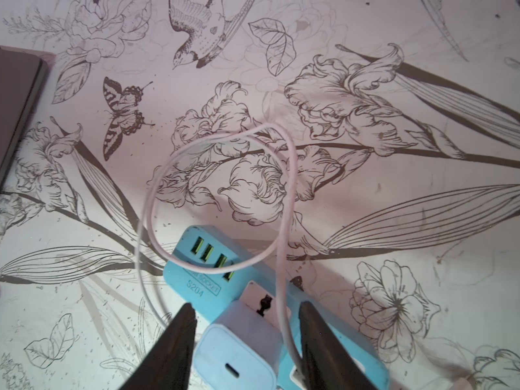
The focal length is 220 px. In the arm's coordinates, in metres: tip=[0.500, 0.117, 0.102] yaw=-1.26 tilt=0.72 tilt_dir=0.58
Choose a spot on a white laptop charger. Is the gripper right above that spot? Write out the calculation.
White laptop charger: at (240, 344)
Going straight down, the gripper lands at: (266, 290)
Error right in the image ≈ -0.009 m
Error up in the image ≈ -0.017 m
Image right, in the arm's axes = (cos(yaw), sin(yaw)) = (cos(-1.26), sin(-1.26)) = (0.306, -0.952)
Image up, in the arm's axes = (-sin(yaw), cos(yaw)) = (0.952, 0.306)
Move = error right × image right + error up × image up = -0.009 × (0.306, -0.952) + (-0.017) × (0.952, 0.306) = (-0.019, 0.003) m
New position = tip + move = (0.500, 0.117) + (-0.019, 0.003) = (0.481, 0.120) m
Length of the move = √((-0.019)² + 0.003²) = 0.019 m
Lined up (within 0.02 m)? 0.019 < 0.02, so yes
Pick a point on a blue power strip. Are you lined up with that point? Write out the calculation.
Blue power strip: at (196, 277)
Going straight down, the gripper lands at: (266, 290)
Error right in the image ≈ -0.053 m
Error up in the image ≈ 0.006 m
Image right, in the arm's axes = (cos(yaw), sin(yaw)) = (cos(-1.26), sin(-1.26)) = (0.306, -0.952)
Image up, in the arm's axes = (-sin(yaw), cos(yaw)) = (0.952, 0.306)
Move = error right × image right + error up × image up = -0.053 × (0.306, -0.952) + 0.006 × (0.952, 0.306) = (-0.011, 0.052) m
New position = tip + move = (0.500, 0.117) + (-0.011, 0.052) = (0.489, 0.169) m
Length of the move = √((-0.011)² + 0.052²) = 0.053 m
Lined up (within 0.02 m)? 0.053 ≥ 0.02, so no
